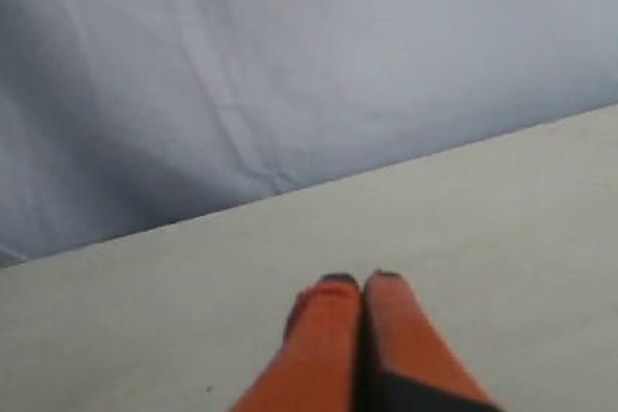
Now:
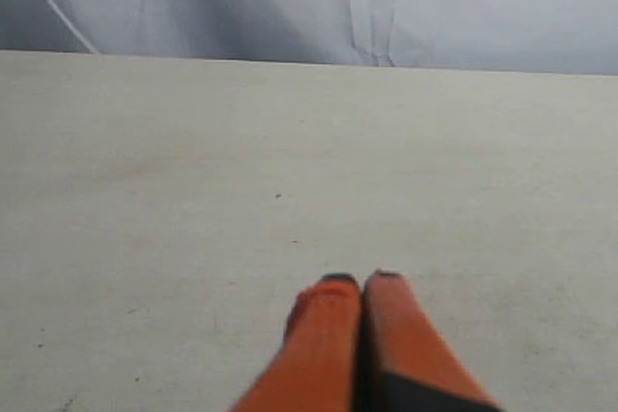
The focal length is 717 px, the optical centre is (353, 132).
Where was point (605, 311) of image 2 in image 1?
out of view
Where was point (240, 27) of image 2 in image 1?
[133, 190]
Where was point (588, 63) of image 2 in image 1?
[465, 128]
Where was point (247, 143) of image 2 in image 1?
[163, 333]
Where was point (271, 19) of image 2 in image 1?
[161, 176]
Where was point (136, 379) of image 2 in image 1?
out of view
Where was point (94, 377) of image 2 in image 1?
out of view
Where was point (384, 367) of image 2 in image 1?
on the gripper
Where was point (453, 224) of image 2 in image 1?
hidden
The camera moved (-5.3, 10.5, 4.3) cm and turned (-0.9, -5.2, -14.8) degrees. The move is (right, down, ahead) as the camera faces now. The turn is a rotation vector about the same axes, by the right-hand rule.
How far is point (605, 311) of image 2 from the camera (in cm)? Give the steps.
Match in image 1: out of view, so can't triangulate
Depth ≈ 42.7 cm
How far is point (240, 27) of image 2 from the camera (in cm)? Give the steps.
Match in image 1: (133, 190)
Lens distortion: small
Corrected for the turn = (133, 190) rotated by (0.9, 5.2, 14.8) degrees = (196, 129)
Parallax in y = 129 - 27 = 102 px
Pixels from centre = 129 - 132 = -3 px
Depth = (focal length * move down - pixels from centre * move ahead) / parallax = (717 * 10.5 - (-3) * 4.3) / 102 = (7528.5 - (-12.9)) / 102 = 7541.4 / 102 = 73.9 cm
